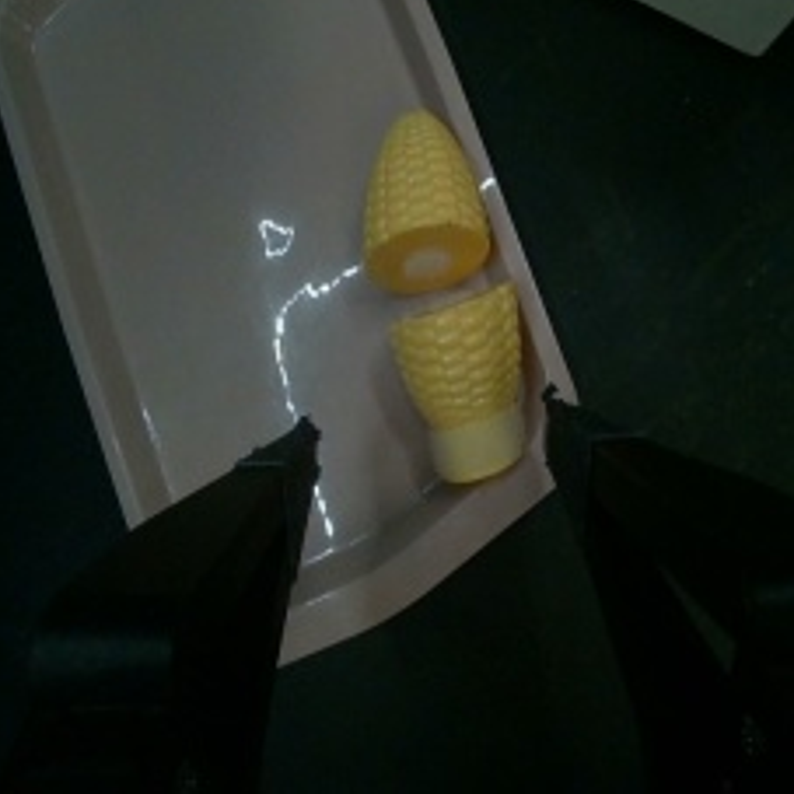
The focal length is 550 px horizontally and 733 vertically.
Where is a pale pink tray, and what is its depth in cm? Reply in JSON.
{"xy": [169, 215], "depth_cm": 20.1}
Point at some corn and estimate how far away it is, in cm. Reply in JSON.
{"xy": [459, 358], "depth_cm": 15.3}
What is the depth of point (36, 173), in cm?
19.8
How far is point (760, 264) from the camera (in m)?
0.172
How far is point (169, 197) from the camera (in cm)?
20.1
